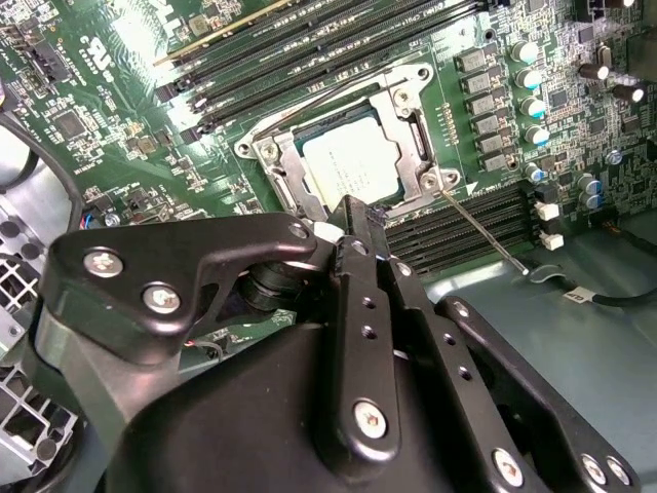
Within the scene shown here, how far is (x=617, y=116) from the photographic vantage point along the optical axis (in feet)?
0.655

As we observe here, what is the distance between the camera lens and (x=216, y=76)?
0.609 ft

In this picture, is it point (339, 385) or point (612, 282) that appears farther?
point (612, 282)

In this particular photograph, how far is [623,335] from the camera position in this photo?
0.180m

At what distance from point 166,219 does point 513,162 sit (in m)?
0.190

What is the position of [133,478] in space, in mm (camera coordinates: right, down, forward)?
(-24, 29, 49)

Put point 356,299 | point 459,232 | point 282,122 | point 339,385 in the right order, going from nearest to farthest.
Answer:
point 339,385 → point 356,299 → point 282,122 → point 459,232

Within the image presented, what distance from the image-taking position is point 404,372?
88mm

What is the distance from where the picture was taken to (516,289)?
229 millimetres

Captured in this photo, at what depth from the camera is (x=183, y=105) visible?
19.2 centimetres

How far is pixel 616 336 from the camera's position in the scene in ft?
0.594

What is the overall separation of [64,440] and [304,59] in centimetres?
24.6

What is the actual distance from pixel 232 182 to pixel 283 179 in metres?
0.029

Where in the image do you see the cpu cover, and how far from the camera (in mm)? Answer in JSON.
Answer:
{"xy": [411, 129], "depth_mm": 196}

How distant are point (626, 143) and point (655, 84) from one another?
29 mm

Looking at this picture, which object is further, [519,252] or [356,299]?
[519,252]

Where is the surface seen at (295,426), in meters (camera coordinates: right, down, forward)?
(-0.005, 0.029, 0.064)

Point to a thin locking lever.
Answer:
(482, 232)

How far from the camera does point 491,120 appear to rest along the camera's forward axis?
19.3 centimetres
